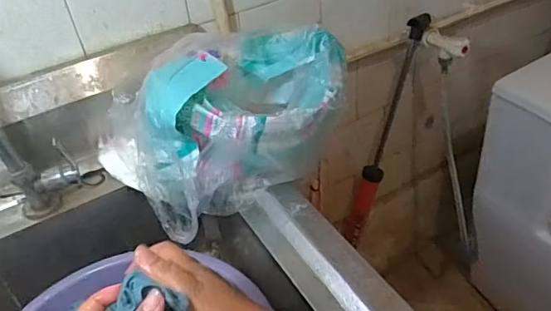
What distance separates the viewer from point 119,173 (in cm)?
62.8

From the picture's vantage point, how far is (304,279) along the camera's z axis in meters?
0.492

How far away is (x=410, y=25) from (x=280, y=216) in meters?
0.508

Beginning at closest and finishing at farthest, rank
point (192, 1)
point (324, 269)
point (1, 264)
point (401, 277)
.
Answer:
point (324, 269)
point (1, 264)
point (192, 1)
point (401, 277)

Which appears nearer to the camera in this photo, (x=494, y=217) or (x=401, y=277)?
(x=494, y=217)

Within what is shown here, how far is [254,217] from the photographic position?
57.2 centimetres

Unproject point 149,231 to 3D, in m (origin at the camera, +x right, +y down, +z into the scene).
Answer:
(-0.174, 0.105, 0.668)

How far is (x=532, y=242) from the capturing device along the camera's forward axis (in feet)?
3.349

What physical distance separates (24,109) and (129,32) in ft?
0.558

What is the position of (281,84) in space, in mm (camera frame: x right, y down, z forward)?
(8, -93, 628)

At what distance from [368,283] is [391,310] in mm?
33

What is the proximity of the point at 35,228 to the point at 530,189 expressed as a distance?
871mm

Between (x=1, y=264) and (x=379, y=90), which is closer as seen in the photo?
(x=1, y=264)

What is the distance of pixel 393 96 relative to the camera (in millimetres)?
972

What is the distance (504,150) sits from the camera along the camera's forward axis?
0.960m

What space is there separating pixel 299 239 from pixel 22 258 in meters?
0.357

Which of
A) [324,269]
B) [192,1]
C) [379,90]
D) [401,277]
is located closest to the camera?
[324,269]

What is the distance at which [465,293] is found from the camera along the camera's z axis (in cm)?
126.8

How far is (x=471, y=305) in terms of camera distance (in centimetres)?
125.5

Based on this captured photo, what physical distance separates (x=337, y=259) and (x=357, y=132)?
0.550 meters

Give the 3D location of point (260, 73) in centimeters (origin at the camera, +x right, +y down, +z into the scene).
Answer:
(-1.9, -10.6, 62.4)

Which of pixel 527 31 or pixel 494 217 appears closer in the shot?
pixel 494 217

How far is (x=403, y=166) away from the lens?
1.162 meters
